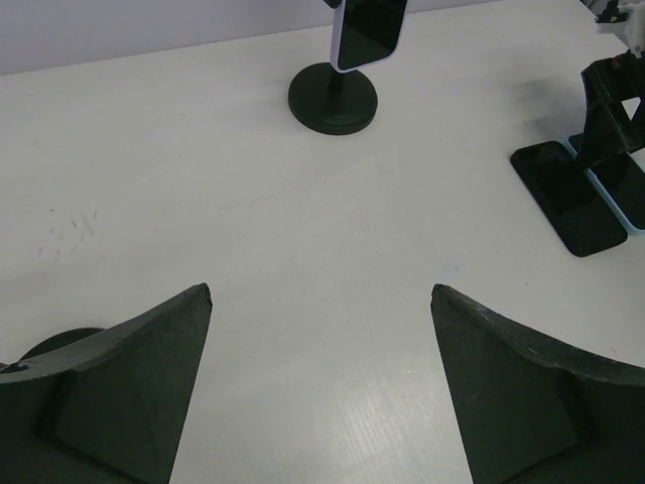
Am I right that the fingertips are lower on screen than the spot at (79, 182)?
Yes.

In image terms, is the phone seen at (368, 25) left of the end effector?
No.

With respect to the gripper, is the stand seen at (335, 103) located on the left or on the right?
Right.

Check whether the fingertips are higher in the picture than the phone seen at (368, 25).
No.

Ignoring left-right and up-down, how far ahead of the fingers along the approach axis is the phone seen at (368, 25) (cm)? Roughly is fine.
30 centimetres.

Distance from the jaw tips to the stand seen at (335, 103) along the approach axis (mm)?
356 millimetres.

